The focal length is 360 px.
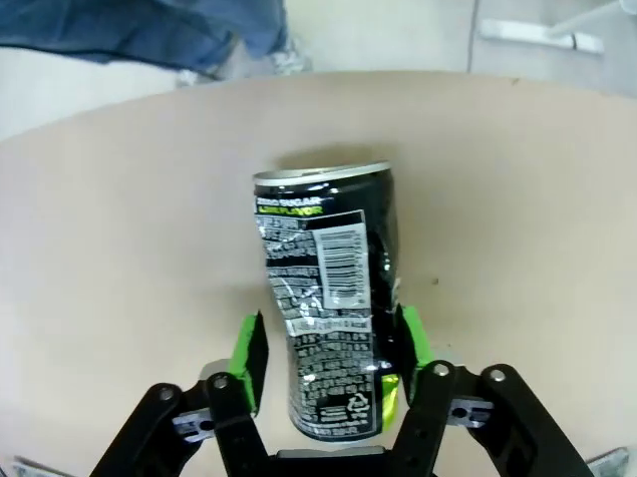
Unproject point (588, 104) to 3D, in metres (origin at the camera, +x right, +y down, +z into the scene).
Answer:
(0.130, -0.065, 0.134)

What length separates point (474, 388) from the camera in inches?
4.12

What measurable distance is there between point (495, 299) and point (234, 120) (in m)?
0.146

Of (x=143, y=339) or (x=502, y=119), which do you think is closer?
(x=502, y=119)

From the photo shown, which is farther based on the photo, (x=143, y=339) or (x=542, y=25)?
(x=542, y=25)

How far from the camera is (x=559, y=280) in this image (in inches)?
6.19

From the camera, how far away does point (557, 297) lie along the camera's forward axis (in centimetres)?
16.0

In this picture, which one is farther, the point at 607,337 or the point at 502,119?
the point at 607,337

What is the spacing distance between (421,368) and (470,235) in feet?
0.233

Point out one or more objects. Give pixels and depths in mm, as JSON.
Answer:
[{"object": "dark grey-black can", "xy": [328, 330], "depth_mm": 132}]

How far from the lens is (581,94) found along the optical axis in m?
0.134

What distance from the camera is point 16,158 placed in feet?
0.518

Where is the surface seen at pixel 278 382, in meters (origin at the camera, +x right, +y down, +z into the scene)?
(-0.021, 0.076, 0.182)

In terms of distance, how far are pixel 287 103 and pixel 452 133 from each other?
0.232 ft

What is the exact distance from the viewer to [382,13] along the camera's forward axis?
2.739 ft

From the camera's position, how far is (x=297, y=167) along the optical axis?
0.152 meters

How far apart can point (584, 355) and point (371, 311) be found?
14.9 centimetres

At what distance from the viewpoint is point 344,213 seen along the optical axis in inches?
4.83
